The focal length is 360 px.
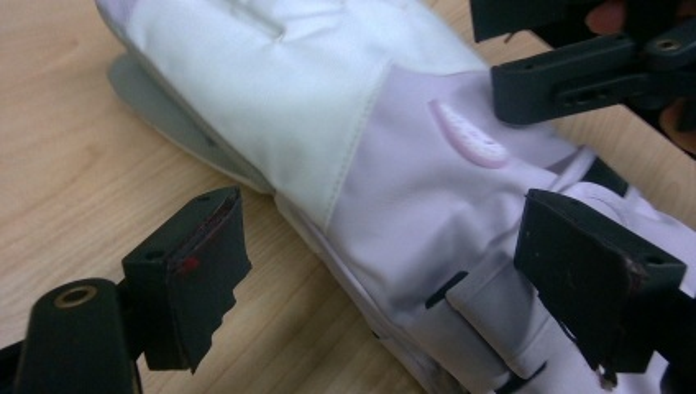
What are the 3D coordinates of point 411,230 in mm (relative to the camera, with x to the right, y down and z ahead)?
(16, 9, 93)

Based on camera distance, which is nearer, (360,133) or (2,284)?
(360,133)

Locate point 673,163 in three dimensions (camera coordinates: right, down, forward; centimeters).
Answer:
(24.3, -2.5, 26.4)

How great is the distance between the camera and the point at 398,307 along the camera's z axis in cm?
9.5

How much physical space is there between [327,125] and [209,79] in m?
0.035

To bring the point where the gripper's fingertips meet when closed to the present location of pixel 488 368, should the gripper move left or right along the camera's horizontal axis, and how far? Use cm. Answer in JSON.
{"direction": "right", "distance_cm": 2.3}

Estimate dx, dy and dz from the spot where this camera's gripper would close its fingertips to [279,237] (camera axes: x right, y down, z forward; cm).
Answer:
(-3.9, 1.0, 4.0)

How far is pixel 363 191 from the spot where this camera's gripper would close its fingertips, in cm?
2.5

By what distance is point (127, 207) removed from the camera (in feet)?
0.466

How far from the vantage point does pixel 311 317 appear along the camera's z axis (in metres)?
0.141

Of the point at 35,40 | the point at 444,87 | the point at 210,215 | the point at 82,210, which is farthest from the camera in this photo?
the point at 35,40

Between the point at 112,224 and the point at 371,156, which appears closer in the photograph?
the point at 371,156

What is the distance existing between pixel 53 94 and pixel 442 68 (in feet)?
0.548

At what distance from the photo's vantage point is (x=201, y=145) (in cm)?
13.8

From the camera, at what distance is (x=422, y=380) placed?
0.110 meters

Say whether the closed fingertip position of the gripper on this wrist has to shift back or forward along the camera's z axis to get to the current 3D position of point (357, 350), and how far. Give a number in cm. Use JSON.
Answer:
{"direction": "forward", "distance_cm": 2.7}

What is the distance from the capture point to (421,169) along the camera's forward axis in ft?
0.297

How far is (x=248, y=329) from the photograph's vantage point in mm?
133

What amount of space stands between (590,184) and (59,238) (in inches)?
7.09

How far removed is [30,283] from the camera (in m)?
0.121

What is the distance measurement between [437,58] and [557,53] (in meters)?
0.038

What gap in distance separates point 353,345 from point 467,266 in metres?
0.070

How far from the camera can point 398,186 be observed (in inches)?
3.58

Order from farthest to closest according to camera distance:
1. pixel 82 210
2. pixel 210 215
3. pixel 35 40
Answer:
pixel 35 40
pixel 82 210
pixel 210 215

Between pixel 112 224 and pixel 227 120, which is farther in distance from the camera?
pixel 112 224

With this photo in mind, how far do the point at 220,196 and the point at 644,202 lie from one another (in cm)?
12.8

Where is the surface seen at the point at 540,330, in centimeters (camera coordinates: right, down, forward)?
(4.4, 3.1, 8.1)
